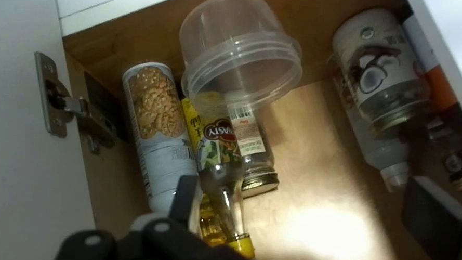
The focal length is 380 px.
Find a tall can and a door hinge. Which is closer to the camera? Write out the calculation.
Tall can: pixel (157, 121), depth ≈ 39.2 cm
Door hinge: pixel (58, 100), depth ≈ 29.1 cm
Depths: 29.1 < 39.2
Closer: door hinge
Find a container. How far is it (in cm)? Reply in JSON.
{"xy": [237, 48], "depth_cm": 31.4}
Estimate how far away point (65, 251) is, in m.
0.10
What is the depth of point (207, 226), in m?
0.43
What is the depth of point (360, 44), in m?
0.43
